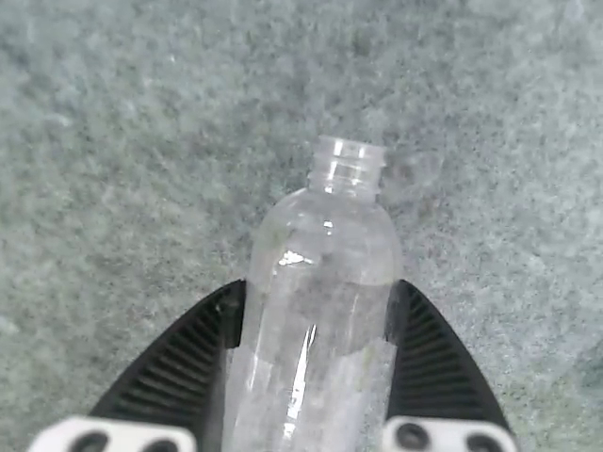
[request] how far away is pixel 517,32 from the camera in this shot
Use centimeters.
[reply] About 13.9 cm
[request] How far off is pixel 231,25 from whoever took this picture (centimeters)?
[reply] About 12.6 cm
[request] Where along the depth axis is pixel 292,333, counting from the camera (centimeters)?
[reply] About 13.7 cm
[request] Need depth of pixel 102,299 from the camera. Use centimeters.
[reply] About 13.9 cm
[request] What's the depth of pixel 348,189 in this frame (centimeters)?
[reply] About 13.2 cm
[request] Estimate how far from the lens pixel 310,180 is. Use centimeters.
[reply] About 13.4 cm
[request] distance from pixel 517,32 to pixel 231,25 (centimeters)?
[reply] About 9.2 cm
